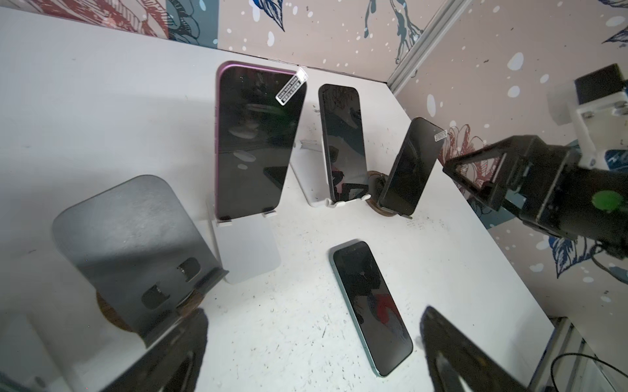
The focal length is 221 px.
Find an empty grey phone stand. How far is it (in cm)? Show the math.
Location: (129, 238)
Edge pixels: (94, 196), (187, 300)
Span in the image = √((187 - 94)² + (300 - 196)²) = 140 px
Real span ≈ 9.6 cm
Depth = focal length · real span / span in the image = 221 · 9.6 / 140 = 15.2 cm
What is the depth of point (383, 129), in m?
0.562
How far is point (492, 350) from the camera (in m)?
0.355
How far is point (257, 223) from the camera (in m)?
0.283
